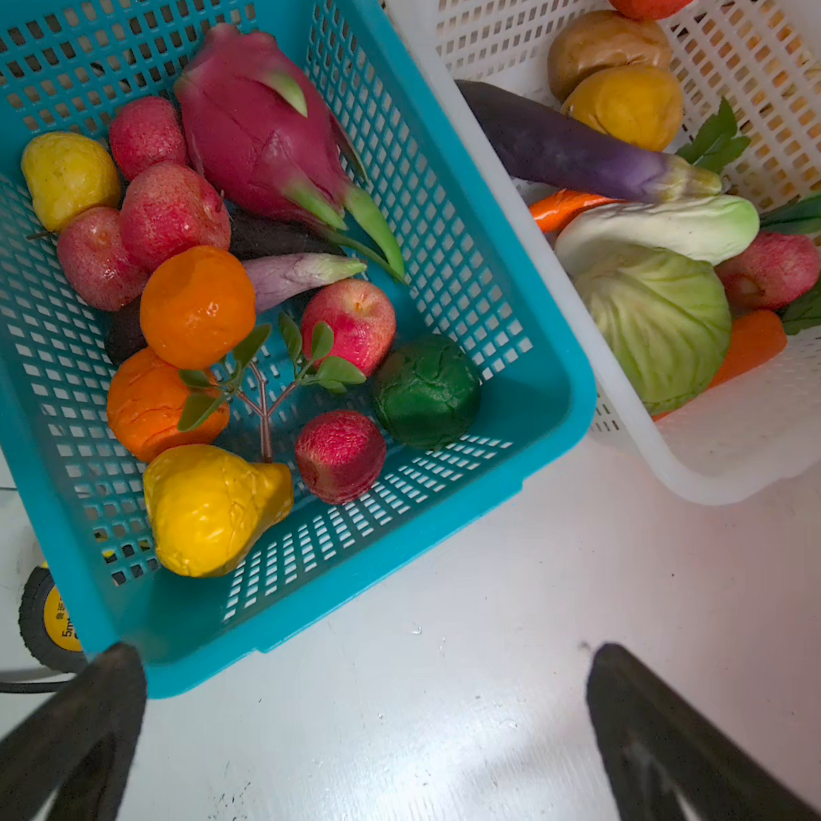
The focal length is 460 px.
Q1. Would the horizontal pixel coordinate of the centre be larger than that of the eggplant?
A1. no

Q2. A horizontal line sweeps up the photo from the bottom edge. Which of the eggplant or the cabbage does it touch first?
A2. the cabbage

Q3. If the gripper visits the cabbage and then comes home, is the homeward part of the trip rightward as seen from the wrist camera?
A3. no

